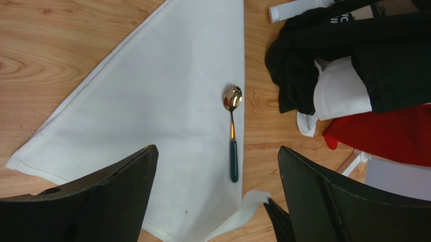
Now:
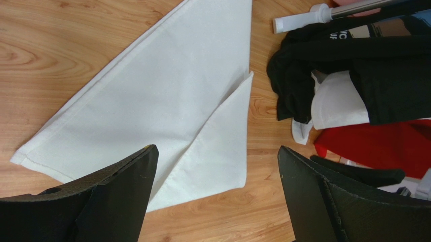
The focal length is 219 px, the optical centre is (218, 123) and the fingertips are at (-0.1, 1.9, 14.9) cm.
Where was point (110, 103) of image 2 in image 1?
[101, 105]
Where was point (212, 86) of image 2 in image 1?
[207, 82]
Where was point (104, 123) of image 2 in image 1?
[96, 125]
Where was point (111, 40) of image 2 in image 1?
[97, 43]
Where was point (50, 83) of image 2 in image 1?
[39, 89]
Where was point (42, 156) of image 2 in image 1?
[37, 160]
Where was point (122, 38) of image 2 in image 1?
[108, 40]
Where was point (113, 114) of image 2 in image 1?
[105, 116]
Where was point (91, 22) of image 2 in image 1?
[76, 27]
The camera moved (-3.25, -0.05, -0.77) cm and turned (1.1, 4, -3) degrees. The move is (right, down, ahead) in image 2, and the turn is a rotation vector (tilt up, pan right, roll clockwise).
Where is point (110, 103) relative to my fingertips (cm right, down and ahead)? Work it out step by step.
Match in image 1: (101, 105)
Lens distortion: small
Corrected for the turn = (101, 105) rotated by (-1.1, -4, 3) degrees = (82, 102)
Parallax in x = 82 − 110 = -28 px
Pixels from centre = 82 − 218 = -136 px
Depth = (focal length × move right − pixels from centre × move ahead) / parallax = (219 × (-3.25) − (-136) × (-0.77)) / (-28) = (-711.75 − 104.72) / (-28) = -816.47 / (-28) = 29.2 cm
Right of the camera = (x − centre x) × depth / focal length = (110 − 218) × 29.2 / 219 = -14.4 cm
Down from the camera = (y − centre y) × depth / focal length = (103 − 123) × 29.2 / 219 = -2.7 cm
From the fingertips = (right, down, depth) − fingertips = (-14.4, -2.7, 29.2) − (-0.1, 1.9, 14.9) = (-14.3, -4.6, 14.3) cm
Between the fingers? no
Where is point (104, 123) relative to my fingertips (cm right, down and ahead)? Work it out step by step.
Match in image 1: (96, 125)
Lens distortion: small
Corrected for the turn = (96, 125) rotated by (-1.1, -4, 3) degrees = (75, 122)
Parallax in x = 75 − 104 = -29 px
Pixels from centre = 75 − 218 = -143 px
Depth = (focal length × move right − pixels from centre × move ahead) / parallax = (219 × (-3.25) − (-143) × (-0.77)) / (-29) = (-711.75 − 110.11) / (-29) = -821.86 / (-29) = 28.3 cm
Right of the camera ≈ -14.9 cm
Down from the camera ≈ 0.0 cm
From the fingertips = (right, down, depth) − fingertips = (-14.9, 0.0, 28.3) − (-0.1, 1.9, 14.9) = (-14.8, -1.9, 13.4) cm
Between the fingers? no
